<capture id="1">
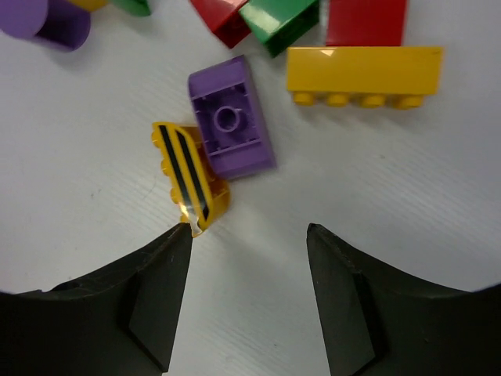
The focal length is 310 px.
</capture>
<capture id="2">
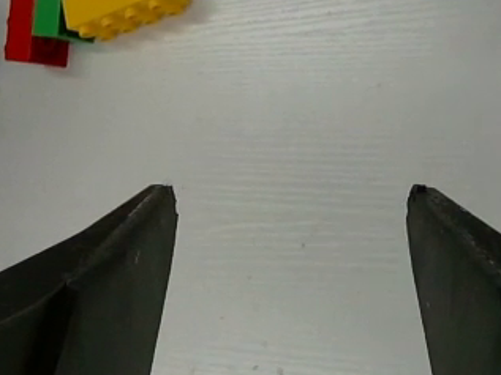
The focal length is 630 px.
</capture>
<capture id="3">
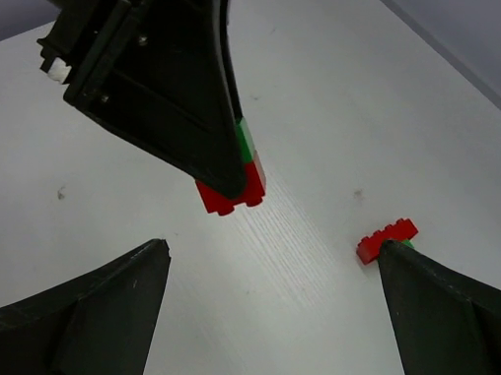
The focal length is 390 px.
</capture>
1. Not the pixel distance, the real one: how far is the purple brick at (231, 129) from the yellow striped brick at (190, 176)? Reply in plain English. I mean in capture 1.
Straight-line distance, the purple brick at (231, 129) to the yellow striped brick at (190, 176): 32 millimetres.
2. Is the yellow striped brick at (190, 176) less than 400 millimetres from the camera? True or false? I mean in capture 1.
True.
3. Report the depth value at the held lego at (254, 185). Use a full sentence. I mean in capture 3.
The camera's distance to the held lego at (254, 185) comes out to 192 millimetres.
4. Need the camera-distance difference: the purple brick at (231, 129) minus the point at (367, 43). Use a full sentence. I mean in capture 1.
Along the optical axis, the purple brick at (231, 129) is offset behind the point at (367, 43) by 27 millimetres.
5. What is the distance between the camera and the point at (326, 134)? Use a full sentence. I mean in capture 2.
From the look of it, the point at (326, 134) is 315 millimetres from the camera.
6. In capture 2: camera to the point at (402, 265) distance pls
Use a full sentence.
The depth at the point at (402, 265) is 303 millimetres.
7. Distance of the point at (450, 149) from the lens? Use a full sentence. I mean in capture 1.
The distance from the camera to the point at (450, 149) is 157 millimetres.
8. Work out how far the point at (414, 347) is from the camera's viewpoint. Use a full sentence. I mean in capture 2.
The image puts the point at (414, 347) at a depth of 303 millimetres.
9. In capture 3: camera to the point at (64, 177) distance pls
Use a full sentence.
The point at (64, 177) has a depth from the camera of 478 millimetres.
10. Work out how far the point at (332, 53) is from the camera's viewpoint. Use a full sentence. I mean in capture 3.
In camera coordinates, the point at (332, 53) has a depth of 569 millimetres.
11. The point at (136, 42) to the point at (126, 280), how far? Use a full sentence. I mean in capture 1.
The 3D distance between the point at (136, 42) and the point at (126, 280) comes to 155 millimetres.
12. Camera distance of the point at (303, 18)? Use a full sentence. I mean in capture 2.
The range from the camera to the point at (303, 18) is 315 millimetres.
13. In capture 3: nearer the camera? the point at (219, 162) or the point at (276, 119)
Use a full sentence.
Looking at the point at (219, 162) and the point at (276, 119), what sits nearer the lens is the point at (219, 162).
